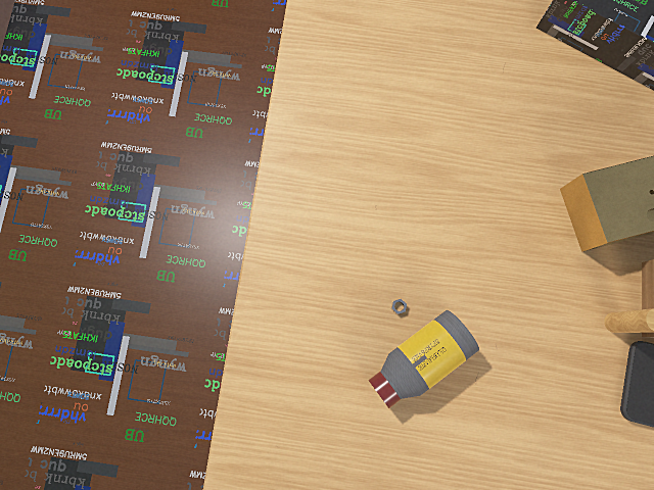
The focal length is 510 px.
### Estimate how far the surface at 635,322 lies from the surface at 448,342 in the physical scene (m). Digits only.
0.158

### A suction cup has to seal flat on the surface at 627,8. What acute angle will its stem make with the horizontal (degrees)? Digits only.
90

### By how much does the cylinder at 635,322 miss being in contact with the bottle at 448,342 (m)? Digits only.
0.128

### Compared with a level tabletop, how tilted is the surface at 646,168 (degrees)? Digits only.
0

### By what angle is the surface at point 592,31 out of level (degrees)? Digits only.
90

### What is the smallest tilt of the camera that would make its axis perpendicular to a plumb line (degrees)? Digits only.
80

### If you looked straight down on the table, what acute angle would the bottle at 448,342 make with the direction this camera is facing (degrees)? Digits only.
58

